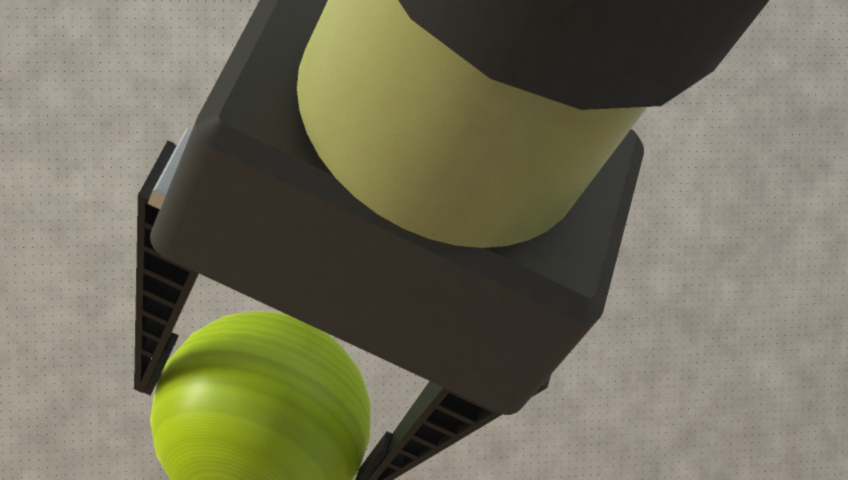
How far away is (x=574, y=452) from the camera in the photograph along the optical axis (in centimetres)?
263.6

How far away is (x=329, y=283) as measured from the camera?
1.074ft

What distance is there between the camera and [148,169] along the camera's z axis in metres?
2.408

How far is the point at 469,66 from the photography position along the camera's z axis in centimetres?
26.8

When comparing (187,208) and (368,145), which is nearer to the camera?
(368,145)

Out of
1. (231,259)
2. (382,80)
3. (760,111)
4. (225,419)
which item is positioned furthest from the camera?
(760,111)

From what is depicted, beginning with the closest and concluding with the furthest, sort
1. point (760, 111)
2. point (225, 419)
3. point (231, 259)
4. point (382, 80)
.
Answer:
1. point (382, 80)
2. point (231, 259)
3. point (225, 419)
4. point (760, 111)

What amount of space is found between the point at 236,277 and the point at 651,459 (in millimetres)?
2402

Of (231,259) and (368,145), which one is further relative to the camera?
(231,259)

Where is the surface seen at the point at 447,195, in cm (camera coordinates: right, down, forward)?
(0.4, -0.8, 29.3)

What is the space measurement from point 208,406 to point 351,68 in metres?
0.148

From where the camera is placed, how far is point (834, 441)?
274.7 centimetres

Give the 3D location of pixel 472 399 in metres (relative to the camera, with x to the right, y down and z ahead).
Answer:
(0.011, 0.035, 0.344)

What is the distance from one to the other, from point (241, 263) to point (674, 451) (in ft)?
7.939

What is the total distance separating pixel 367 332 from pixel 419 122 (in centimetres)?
6.9

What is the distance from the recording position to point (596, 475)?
2.651 metres

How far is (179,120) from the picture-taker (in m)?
2.409

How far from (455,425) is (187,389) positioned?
72 millimetres

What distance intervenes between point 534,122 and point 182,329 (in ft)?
7.283

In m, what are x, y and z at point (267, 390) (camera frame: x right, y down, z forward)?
(-0.041, 0.039, 0.408)

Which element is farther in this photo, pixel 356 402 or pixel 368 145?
pixel 356 402

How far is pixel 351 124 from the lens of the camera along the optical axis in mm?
294

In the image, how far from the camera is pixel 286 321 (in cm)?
42.6
